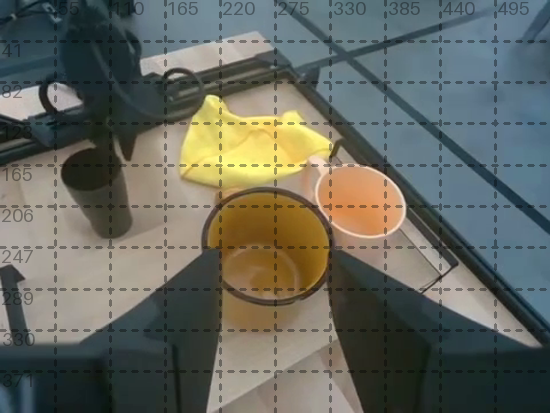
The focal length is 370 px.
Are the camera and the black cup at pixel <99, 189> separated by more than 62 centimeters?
No.
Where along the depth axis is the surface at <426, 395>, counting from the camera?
6.3 centimeters.
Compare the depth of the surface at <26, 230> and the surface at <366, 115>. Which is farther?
The surface at <366, 115>.
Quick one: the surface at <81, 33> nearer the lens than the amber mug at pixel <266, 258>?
Yes.
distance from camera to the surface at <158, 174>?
64.7 centimeters.
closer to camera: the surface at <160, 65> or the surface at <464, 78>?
The surface at <160, 65>.
